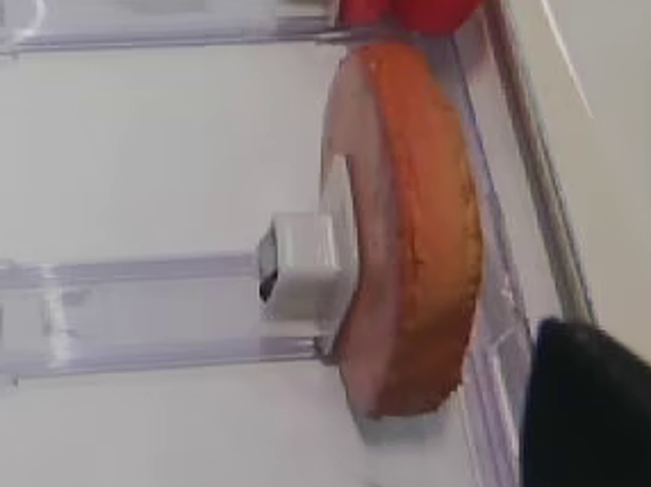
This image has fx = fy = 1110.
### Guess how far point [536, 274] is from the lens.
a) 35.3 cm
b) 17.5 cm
a

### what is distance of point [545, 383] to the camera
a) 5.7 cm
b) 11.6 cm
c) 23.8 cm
b

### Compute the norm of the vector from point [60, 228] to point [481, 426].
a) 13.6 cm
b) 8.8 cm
a

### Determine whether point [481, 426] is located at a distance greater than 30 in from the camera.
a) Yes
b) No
b

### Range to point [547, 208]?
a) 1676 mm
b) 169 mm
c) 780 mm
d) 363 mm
d

